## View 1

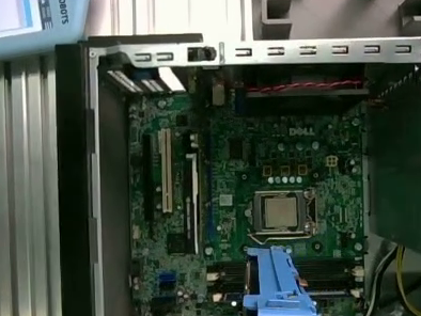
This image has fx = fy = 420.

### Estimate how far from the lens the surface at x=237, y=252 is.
0.437 meters

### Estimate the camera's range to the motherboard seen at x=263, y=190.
0.436 meters

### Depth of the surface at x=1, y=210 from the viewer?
0.480 meters

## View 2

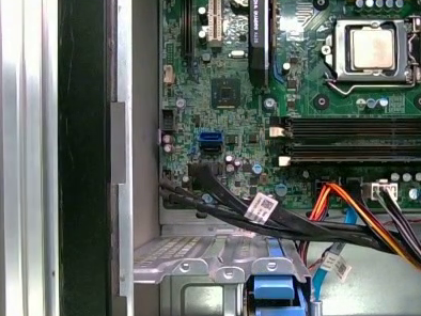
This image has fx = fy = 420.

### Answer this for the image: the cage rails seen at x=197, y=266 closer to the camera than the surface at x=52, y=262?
yes

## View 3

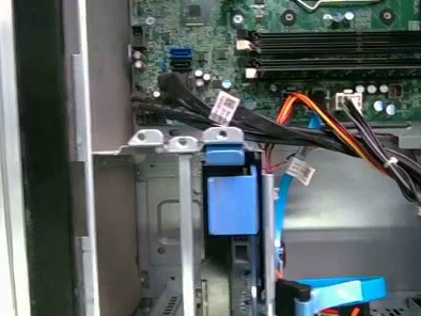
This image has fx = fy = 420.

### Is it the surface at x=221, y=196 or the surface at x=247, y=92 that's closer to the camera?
the surface at x=221, y=196

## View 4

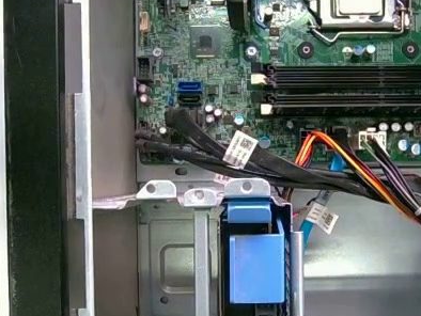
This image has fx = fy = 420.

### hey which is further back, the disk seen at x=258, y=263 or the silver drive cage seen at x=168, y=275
the silver drive cage

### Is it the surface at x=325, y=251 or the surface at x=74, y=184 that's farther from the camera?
the surface at x=325, y=251

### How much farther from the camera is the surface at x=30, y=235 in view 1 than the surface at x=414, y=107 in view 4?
0.206 meters

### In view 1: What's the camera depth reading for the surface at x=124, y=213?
0.430 meters

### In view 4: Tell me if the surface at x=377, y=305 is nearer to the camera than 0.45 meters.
yes

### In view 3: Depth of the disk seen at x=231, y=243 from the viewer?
0.193 meters

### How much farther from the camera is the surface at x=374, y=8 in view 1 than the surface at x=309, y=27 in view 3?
0.129 meters

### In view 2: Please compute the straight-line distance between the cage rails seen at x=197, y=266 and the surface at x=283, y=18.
0.216 meters

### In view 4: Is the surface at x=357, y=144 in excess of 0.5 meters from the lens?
no

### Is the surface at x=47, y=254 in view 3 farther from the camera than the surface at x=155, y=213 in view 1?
no

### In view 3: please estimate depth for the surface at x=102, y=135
0.255 meters

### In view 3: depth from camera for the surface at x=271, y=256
0.197 meters

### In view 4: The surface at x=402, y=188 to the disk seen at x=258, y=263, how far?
0.126 meters

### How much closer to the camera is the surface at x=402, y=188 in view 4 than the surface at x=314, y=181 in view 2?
0.069 meters

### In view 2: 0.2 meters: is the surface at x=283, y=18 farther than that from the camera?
yes

